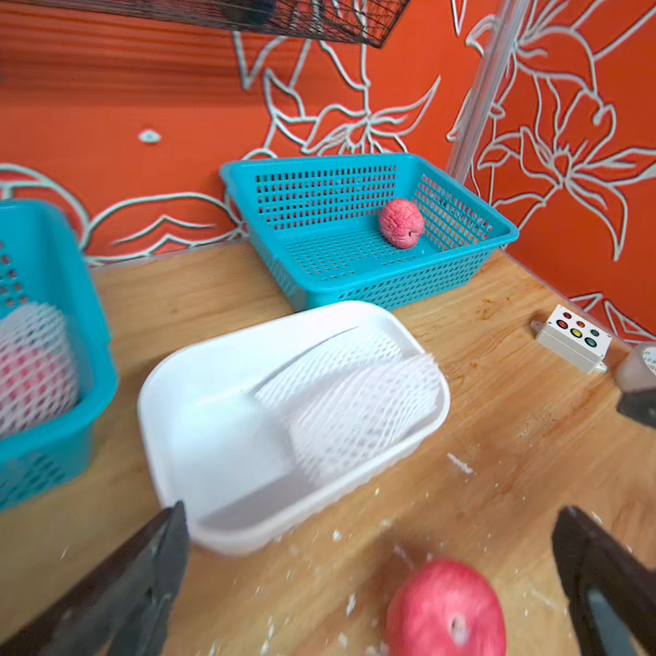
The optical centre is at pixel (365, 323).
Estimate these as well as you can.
Using a camera-centered coordinate system with x right, y down, z forward, where is the apple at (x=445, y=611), in centimeters?

[4.3, 16.6, 22.2]

